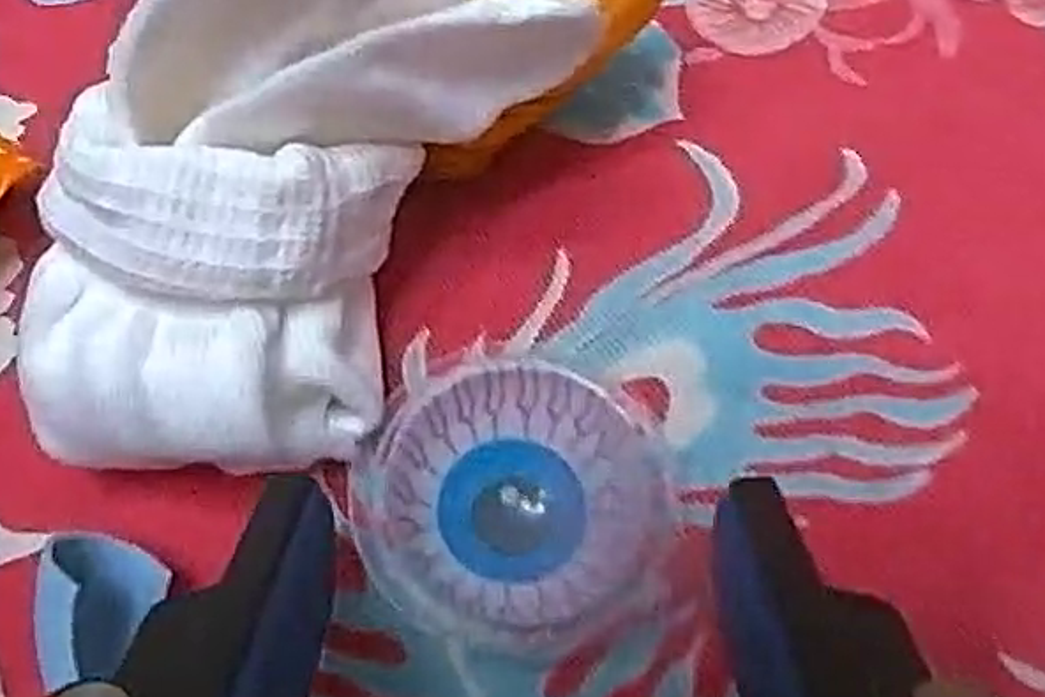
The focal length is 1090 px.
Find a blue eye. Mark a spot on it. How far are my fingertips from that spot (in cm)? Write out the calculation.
Where the fingertips would meet: at (541, 522), depth ≈ 12.9 cm
Blue eye: at (511, 503), depth ≈ 12.8 cm
Forward = object depth − fingertip depth = 12.8 − 12.9 = -0.1 cm
Right of the fingertips ≈ -0.4 cm
Down from the fingertips ≈ -0.3 cm
Distance = √(forward² + right² + down²) = √((-0.1)² + (-0.4)² + (-0.3)²) = 0.5 cm
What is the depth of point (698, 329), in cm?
14.7
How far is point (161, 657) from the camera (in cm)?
8.5
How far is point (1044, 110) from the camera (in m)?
0.158
